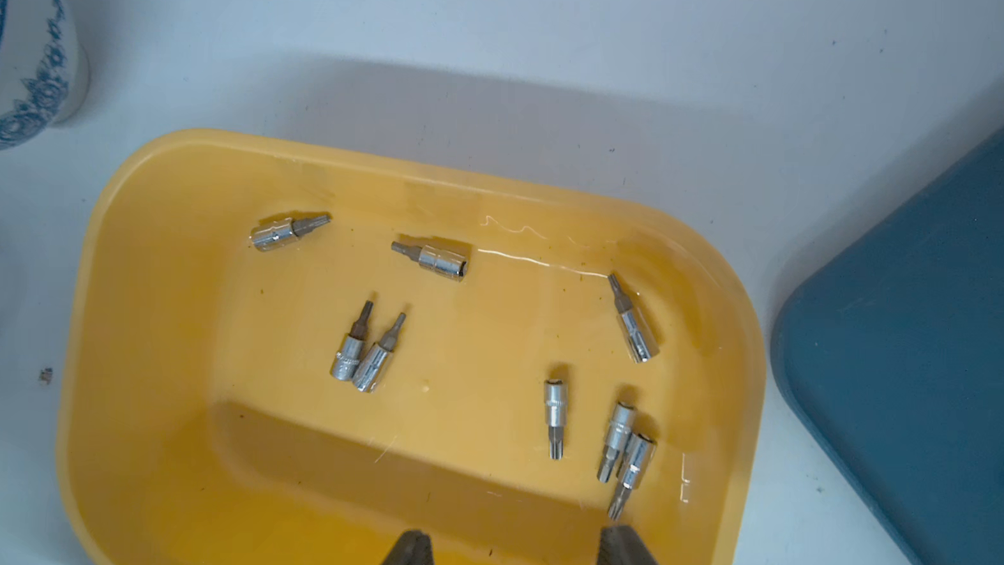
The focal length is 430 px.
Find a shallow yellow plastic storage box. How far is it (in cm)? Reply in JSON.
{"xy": [246, 480], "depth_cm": 21.6}
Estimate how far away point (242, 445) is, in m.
0.221
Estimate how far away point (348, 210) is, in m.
0.212
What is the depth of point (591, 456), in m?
0.197
